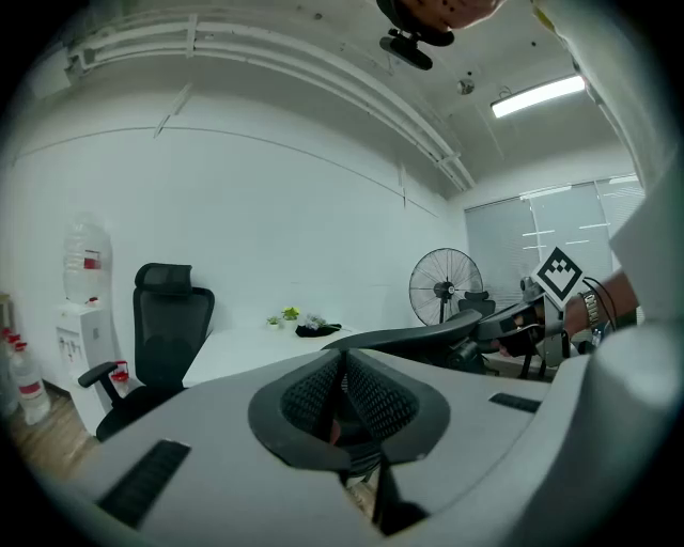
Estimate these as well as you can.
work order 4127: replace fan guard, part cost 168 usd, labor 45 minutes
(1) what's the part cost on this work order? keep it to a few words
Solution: 168 usd
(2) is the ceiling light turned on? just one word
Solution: yes
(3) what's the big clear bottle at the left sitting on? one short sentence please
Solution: it's sitting on top of the white water dispenser.
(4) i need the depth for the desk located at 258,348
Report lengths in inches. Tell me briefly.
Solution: 28.1 inches or so.
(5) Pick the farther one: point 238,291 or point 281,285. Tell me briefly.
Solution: Looks like point 281,285.
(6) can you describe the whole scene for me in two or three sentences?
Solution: it's a fisheye view of a white-walled office, with a black mesh gripper in the foreground. a black office chair, a white table with small plants and a water dispenser are along the wall on the left. on the right there's a large round fan, windows and someone's arm near a black-and-white square marker.
